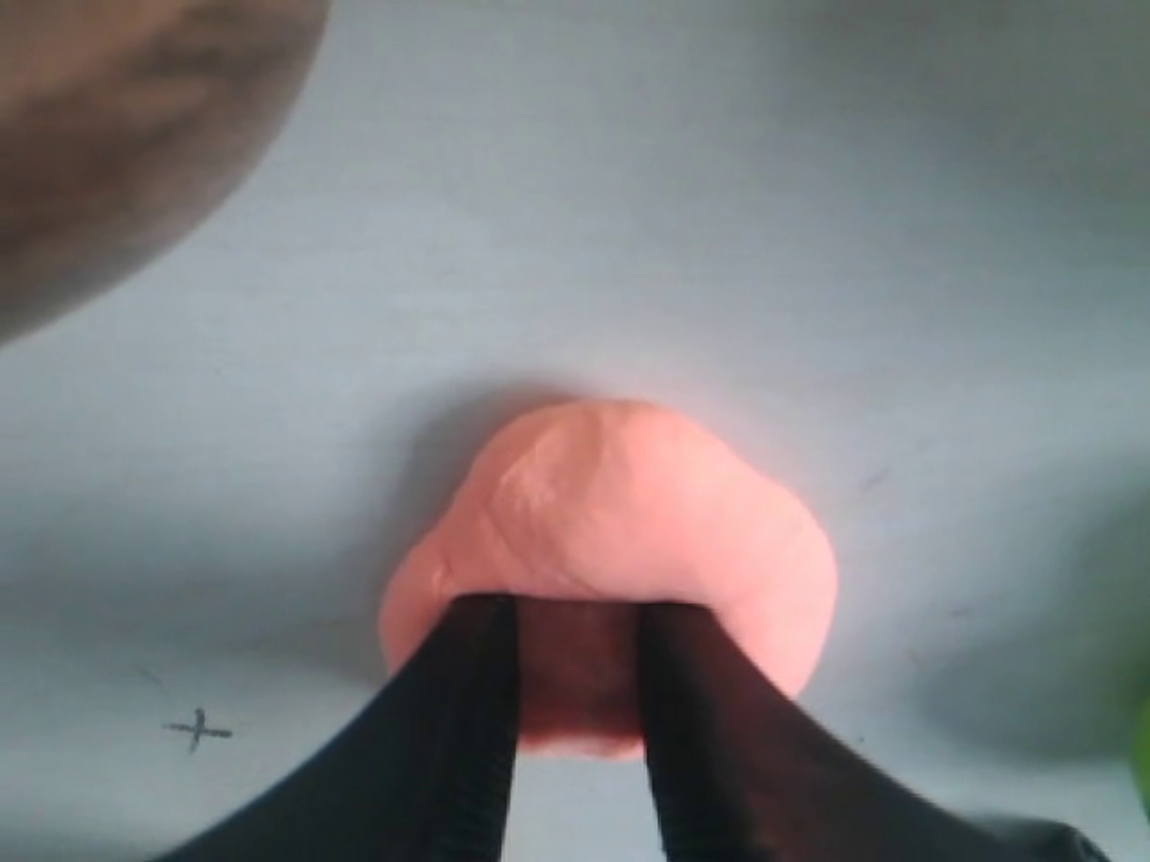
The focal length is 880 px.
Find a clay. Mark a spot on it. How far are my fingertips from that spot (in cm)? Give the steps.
Where the fingertips would meet: at (584, 643), depth ~ 12.0 cm
Clay: at (601, 507), depth ~ 10.8 cm
Ahead = object depth - fingertip depth = 10.8 - 12.0 = -1.2 cm
Right of the fingertips ~ 0.2 cm
Down from the fingertips ~ -2.0 cm
Total distance = sqrt(ahead**2 + right**2 + down**2) = sqrt((-1.2)**2 + 0.2**2 + (-2.0)**2) = 2.3 cm
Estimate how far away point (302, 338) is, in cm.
11.5
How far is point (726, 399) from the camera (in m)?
0.116
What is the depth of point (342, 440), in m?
0.121
